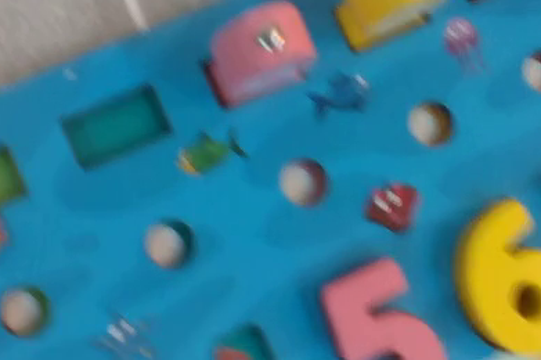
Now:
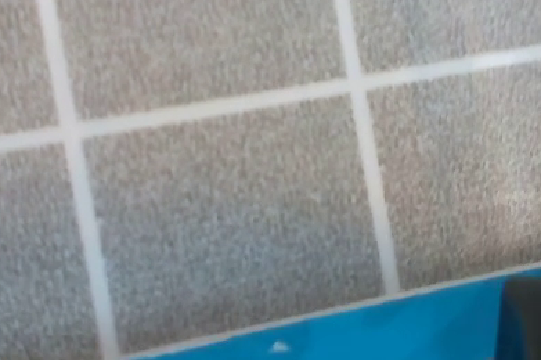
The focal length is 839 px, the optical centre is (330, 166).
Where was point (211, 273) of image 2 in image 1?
[30, 59]
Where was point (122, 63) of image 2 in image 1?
out of view
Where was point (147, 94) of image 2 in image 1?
out of view
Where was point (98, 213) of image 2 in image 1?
out of view
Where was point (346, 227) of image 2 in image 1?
[112, 17]
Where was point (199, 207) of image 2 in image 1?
[14, 20]
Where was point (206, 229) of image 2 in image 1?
[22, 32]
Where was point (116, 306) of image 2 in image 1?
out of view
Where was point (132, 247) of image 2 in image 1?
out of view
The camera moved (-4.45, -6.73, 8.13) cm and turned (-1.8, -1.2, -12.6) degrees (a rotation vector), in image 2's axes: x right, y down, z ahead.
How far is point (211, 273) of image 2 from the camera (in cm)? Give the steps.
In image 1: (30, 59)
Lens distortion: small
Without the rotation = (30, 59) rotated by (1.8, 1.2, 12.6) degrees = (81, -28)
Parallax in y = -28 - 273 = -301 px
Pixels from centre = -28 - 166 = -194 px
Depth = (focal length · move down - pixels from centre · move ahead) / parallax = (839 · (-6.73) - (-194) · 8.13) / (-301) = (-5646.47 - (-1577.22)) / (-301) = -4069.25 / (-301) = 13.5 cm
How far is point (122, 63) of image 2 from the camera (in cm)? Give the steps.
In image 1: out of view, so can't triangulate
Estimated depth ≈ 13.5 cm
